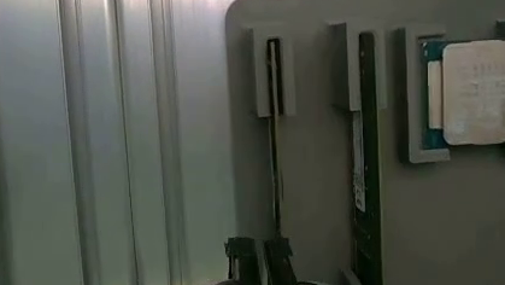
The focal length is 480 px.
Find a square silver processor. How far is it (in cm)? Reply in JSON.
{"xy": [492, 85], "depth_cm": 19.6}
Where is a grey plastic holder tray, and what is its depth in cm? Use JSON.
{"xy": [481, 219], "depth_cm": 21.5}
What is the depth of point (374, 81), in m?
0.18
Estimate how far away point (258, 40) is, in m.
0.18
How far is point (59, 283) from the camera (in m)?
0.22
